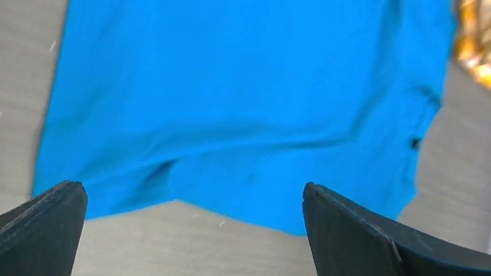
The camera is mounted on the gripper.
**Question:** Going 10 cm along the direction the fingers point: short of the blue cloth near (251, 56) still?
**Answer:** yes

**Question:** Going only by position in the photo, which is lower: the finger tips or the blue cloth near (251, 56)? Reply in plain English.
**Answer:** The finger tips are lower in the photo.

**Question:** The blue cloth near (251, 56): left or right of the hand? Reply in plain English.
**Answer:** Horizontally, the blue cloth near (251, 56) is offset from the gripper to the right.

